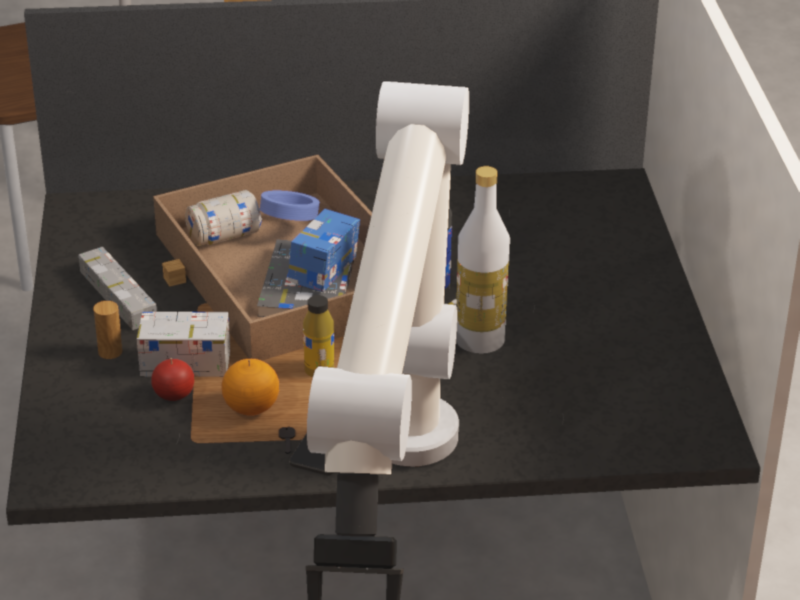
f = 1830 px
depth from camera for the spot at pixel <337, 299>
A rough figure will do. Tell me briefly. Looks like 2.8 m.
What's the range from the camera to the spot at pixel <499, 570>? A rough figure will do. Tell me briefly. I'd estimate 3.4 m.
The spot at pixel <234, 566> or the box located at <116, 285>: which one is farther away from the camera? Tell me briefly. The spot at pixel <234, 566> is further away.
Quick one: depth of the cylinder located at <108, 329>? A rough figure will do. Tell me briefly. It's roughly 2.7 m from the lens.
